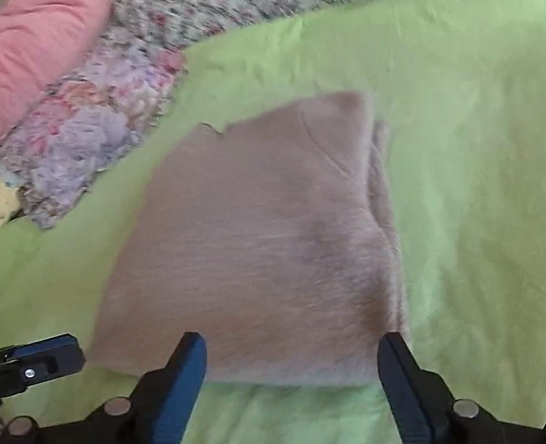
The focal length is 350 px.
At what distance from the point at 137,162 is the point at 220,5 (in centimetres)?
33.5

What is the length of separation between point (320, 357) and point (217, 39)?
25.59 inches

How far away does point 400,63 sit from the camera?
417 millimetres

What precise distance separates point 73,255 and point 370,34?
1.767ft

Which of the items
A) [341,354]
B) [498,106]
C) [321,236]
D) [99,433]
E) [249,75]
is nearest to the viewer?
[99,433]

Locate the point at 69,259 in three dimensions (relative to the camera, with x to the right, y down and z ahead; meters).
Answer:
(-0.290, 0.047, 0.445)

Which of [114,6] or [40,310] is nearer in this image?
[40,310]

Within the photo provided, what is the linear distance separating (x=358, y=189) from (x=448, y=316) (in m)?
0.092

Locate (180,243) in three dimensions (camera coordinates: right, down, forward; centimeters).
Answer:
(-6.6, 1.4, 24.7)

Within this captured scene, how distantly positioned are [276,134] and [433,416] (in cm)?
27.0

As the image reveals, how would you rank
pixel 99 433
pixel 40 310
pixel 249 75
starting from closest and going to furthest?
1. pixel 99 433
2. pixel 40 310
3. pixel 249 75

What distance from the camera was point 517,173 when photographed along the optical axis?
22.6 centimetres

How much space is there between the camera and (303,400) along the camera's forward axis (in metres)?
0.177

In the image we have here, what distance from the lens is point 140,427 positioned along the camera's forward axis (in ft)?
0.224

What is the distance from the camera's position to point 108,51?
0.659 metres

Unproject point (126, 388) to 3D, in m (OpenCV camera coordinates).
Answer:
(-0.115, 0.125, 0.236)

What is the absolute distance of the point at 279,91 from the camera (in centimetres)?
52.4

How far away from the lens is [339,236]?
7.69 inches

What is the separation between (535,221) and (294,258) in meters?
0.161

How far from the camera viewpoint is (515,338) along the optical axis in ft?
0.479

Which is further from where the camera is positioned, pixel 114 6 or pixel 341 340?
pixel 114 6

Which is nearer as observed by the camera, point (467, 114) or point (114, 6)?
point (467, 114)

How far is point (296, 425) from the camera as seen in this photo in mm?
168
